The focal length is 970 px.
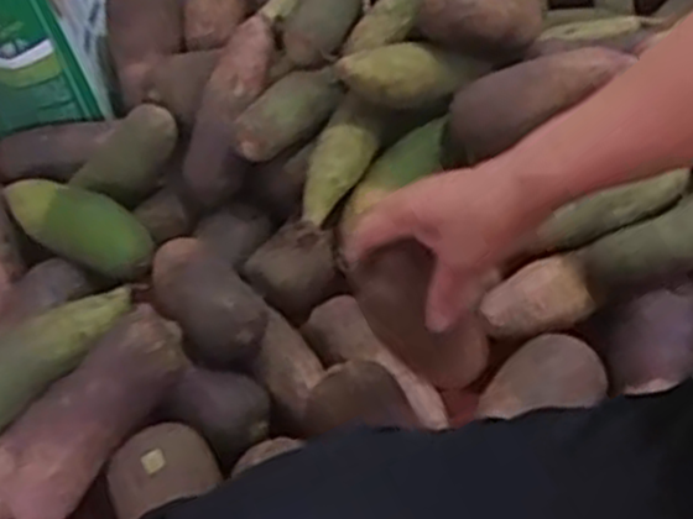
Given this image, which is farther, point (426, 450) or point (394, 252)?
point (394, 252)

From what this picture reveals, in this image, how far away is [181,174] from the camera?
0.924m

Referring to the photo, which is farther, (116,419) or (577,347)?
(577,347)

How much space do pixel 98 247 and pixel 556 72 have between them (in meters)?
0.435

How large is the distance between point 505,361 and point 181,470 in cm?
27.6

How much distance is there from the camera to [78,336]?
2.539 feet

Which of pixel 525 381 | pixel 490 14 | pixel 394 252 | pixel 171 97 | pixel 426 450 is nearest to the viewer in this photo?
pixel 426 450

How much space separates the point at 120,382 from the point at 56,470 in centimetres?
7.9

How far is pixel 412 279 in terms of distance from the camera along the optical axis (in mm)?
625

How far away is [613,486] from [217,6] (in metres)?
0.843

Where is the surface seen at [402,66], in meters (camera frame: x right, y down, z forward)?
(0.050, -0.171, 0.854)

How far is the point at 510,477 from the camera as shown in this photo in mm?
309

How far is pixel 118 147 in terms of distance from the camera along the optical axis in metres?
0.919

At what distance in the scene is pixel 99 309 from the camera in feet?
2.606

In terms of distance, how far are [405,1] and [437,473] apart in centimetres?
68.9

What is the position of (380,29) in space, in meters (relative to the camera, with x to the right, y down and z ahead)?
(0.032, -0.217, 0.908)

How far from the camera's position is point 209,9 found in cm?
104.3

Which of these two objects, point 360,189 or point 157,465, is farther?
point 360,189

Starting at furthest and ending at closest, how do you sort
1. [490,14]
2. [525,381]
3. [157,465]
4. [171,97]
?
[171,97], [490,14], [525,381], [157,465]

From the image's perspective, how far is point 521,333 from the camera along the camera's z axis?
803mm

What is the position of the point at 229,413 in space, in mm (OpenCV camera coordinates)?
(-93, 123, 767)

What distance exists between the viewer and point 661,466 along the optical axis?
326mm

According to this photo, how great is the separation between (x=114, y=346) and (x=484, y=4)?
1.457 ft
